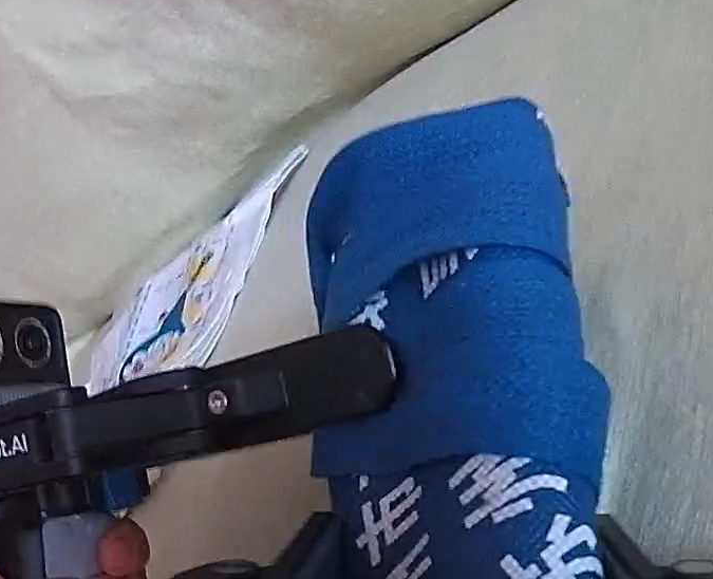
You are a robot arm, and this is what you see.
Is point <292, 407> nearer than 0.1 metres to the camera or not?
Nope
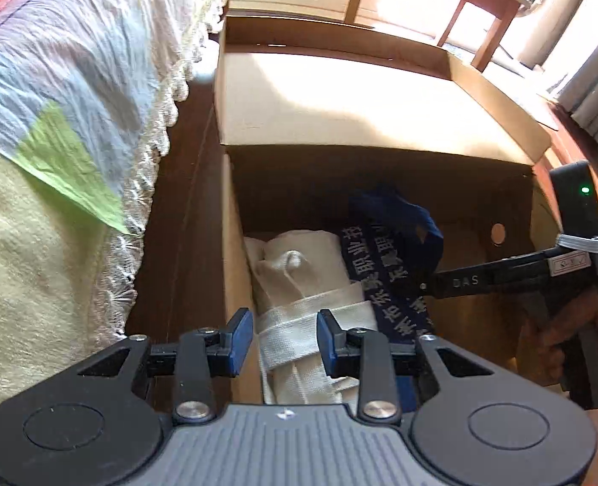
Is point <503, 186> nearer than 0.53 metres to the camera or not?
Yep
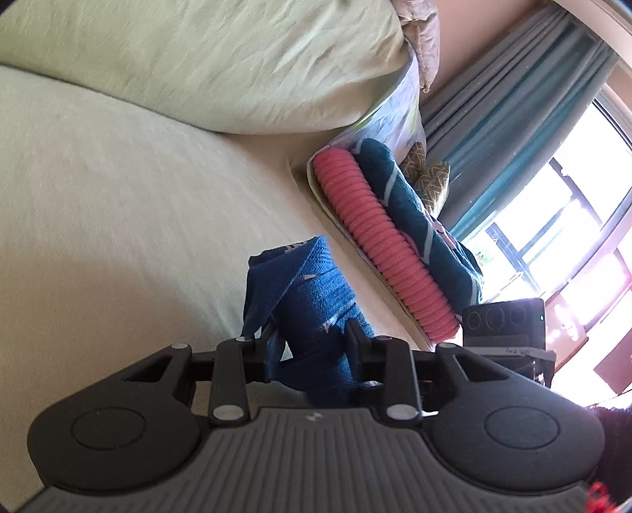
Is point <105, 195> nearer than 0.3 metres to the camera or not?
Yep
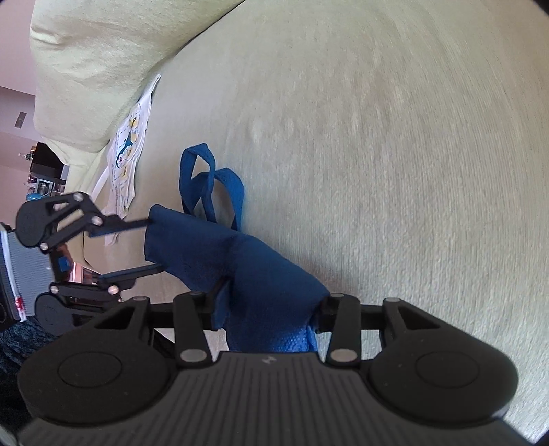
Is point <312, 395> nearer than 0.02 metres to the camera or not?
Nope
